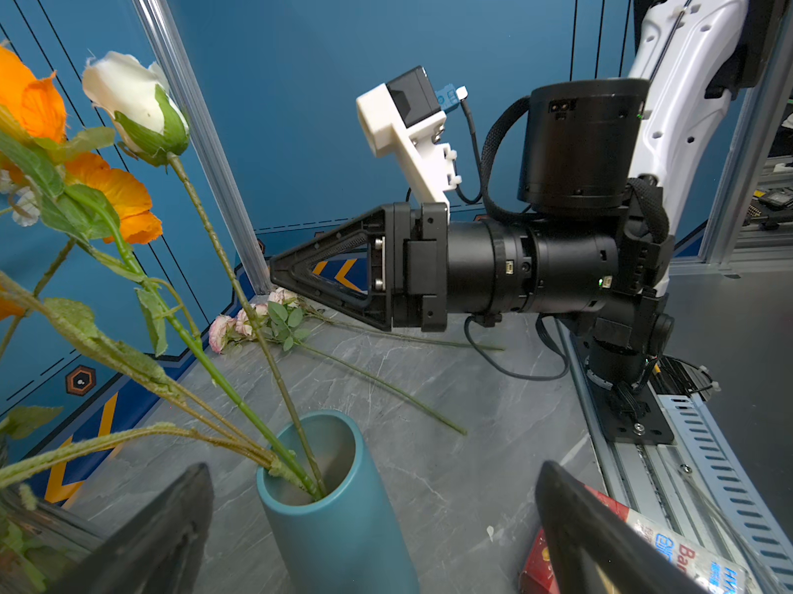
You're trying to reach the flower stem at pixel (174, 157). Move left or right? -> left
how far ahead of the gripper tips is the blue vase at pixel (339, 539) along its axis
Roughly is fine. -> 6 centimeters
The white rose at pixel (124, 87): still ahead of the fingertips after they advance 20 centimeters in the direction they face? -> no
Work out how far the flower stem at pixel (174, 157) is from the camera's viewpoint. Roughly is fine. -> 17 centimeters
The flower stem at pixel (174, 157) relative to the end effector axis, up/down, as seen from the wrist camera? Roughly is fine. -> 7 centimeters up
Should the TCP slide left or right to align with the white rose at pixel (124, 87)? -> left
In end-effector terms, how much left/right and up/down until the tool tip points at the blue vase at pixel (339, 539)? Roughly is fine. -> 2 centimeters to the left, 13 centimeters down
